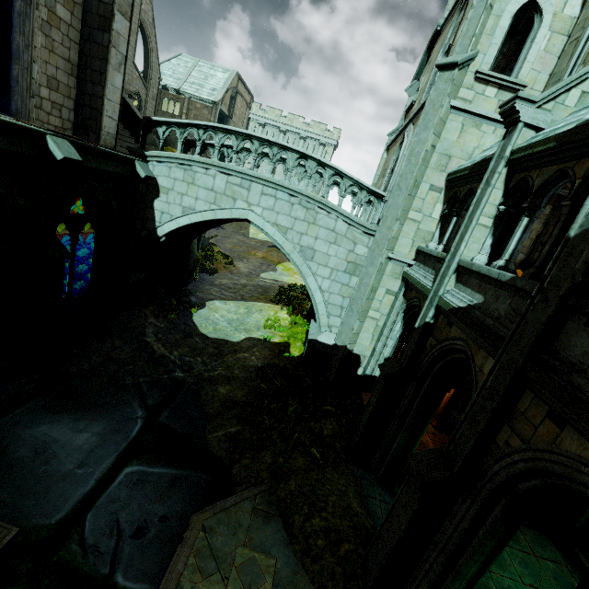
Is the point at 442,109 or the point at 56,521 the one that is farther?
the point at 442,109

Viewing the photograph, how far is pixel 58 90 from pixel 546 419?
48.3 feet

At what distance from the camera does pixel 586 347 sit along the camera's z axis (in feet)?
11.1

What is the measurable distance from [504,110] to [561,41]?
16.2 ft

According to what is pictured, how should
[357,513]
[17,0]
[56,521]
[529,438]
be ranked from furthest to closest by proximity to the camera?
[17,0] → [357,513] → [56,521] → [529,438]

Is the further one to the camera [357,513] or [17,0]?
[17,0]

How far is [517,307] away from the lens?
183 inches

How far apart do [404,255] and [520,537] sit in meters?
8.33

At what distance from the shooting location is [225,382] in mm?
10484

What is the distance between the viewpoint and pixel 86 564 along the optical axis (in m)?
5.02

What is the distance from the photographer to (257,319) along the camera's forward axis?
15398 millimetres

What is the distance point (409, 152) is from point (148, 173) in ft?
28.5

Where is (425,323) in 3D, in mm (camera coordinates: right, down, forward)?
(3166, 700, 7109)

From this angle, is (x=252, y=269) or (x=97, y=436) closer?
(x=97, y=436)

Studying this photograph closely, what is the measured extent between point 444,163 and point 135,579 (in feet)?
40.8

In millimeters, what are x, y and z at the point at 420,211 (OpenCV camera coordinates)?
(4139, -2744, 9703)

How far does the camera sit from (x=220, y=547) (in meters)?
5.58

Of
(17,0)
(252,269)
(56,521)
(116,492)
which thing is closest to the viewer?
(56,521)

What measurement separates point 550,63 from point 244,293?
15989 millimetres

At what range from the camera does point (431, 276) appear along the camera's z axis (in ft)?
27.1

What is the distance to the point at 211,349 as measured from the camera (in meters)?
12.1

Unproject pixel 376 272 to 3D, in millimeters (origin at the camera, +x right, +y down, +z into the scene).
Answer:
(2814, -739, 10062)

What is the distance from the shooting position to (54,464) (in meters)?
6.36
